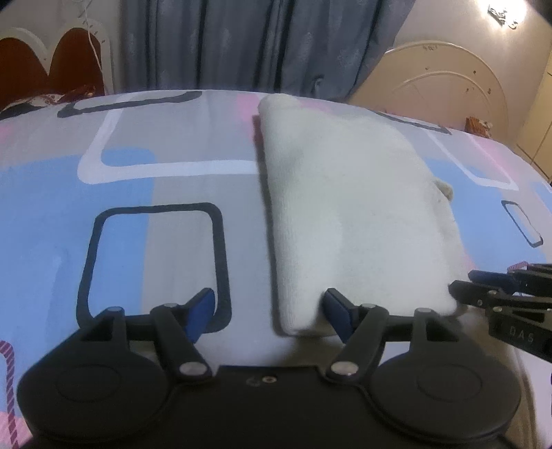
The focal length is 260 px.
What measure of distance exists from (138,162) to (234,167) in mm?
96

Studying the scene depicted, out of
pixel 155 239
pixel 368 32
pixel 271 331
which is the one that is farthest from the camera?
pixel 368 32

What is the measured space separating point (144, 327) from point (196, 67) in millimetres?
1199

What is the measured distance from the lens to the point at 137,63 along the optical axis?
857 mm

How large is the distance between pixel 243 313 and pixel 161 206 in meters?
0.108

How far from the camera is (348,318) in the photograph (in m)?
0.109

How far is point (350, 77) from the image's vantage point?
103.2cm

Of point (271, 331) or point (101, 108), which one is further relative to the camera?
point (101, 108)

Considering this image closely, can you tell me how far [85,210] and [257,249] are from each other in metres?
0.153

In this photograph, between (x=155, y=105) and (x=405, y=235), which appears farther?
(x=155, y=105)

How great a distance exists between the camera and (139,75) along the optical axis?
2.970ft

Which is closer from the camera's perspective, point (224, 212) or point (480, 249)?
point (224, 212)

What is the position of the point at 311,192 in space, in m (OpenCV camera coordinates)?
(0.033, -0.033, 0.199)

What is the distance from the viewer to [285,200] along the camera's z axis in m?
0.193

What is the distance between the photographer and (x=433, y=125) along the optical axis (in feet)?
1.583

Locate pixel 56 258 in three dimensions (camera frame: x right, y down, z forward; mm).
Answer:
(-166, 19, 149)

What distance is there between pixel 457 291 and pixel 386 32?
50.87 inches

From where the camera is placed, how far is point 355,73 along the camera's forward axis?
102.2 centimetres

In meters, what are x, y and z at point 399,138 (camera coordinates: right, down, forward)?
(0.171, -0.128, 0.292)

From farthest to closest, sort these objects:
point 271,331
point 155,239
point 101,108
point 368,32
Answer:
point 368,32, point 101,108, point 155,239, point 271,331

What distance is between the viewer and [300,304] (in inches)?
5.95

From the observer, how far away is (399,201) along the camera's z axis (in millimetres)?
214

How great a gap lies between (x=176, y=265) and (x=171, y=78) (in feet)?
3.691
